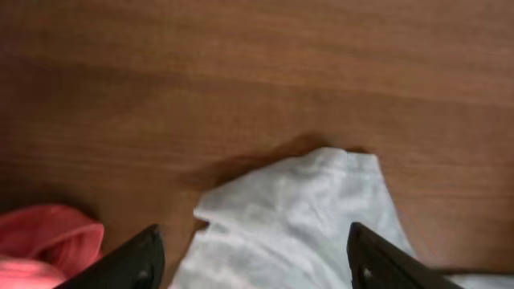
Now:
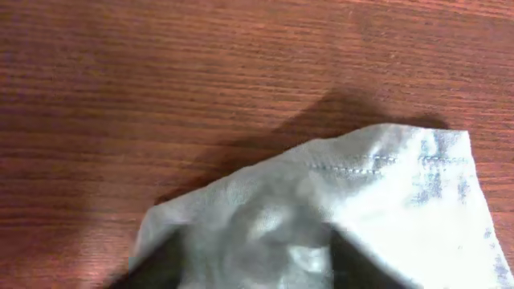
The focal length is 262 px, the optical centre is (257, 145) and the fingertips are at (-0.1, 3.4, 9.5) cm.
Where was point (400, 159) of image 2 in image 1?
[336, 170]
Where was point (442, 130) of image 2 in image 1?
[361, 154]
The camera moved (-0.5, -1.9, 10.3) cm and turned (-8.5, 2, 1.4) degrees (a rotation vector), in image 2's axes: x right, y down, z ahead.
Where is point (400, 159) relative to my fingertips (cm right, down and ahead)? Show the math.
Match in image 1: (336, 170)
Lens distortion: small
With the camera's turn undone = (336, 170) rotated by (8.5, -2, -1.4) degrees = (326, 129)
Shift in x = 326 − 400 = -74 px
Pixels from centre = 326 − 257 = 69 px
Depth = (focal length × move right − pixels from centre × move ahead) ÷ shift = (262 × (-0.5) − 69 × 10.3) ÷ (-74) = (-131 − 710.7) ÷ (-74) = -841.7 ÷ (-74) = 11.4 cm
Right of the camera = (x − centre x) × depth ÷ focal length = (400 − 257) × 11.4 ÷ 262 = 6.2 cm
Down from the camera = (y − centre y) × depth ÷ focal length = (159 − 145) × 11.4 ÷ 262 = 0.6 cm
From the fingertips = (right, down, depth) − fingertips = (6.2, 0.6, 11.4) − (-0.1, 3.4, 9.5) = (6.3, -2.8, 1.9) cm
Would the fingertips close on that exact spot? no
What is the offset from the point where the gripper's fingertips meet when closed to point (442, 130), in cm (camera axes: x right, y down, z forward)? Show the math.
Match in image 1: (361, 154)
Lens distortion: small
With the camera's turn undone = (361, 154) rotated by (8.5, -2, -1.4) degrees = (351, 113)
Shift in x = 351 − 442 = -91 px
Pixels from centre = 351 − 257 = 94 px
Depth = (focal length × move right − pixels from centre × move ahead) ÷ shift = (262 × (-0.5) − 94 × 10.3) ÷ (-91) = (-131 − 968.2) ÷ (-91) = -1099.2 ÷ (-91) = 12.1 cm
Right of the camera ≈ 8.7 cm
Down from the camera ≈ -0.7 cm
From the fingertips = (right, down, depth) − fingertips = (8.7, -0.7, 12.1) − (-0.1, 3.4, 9.5) = (8.8, -4.1, 2.6) cm
Would the fingertips close on that exact spot? no
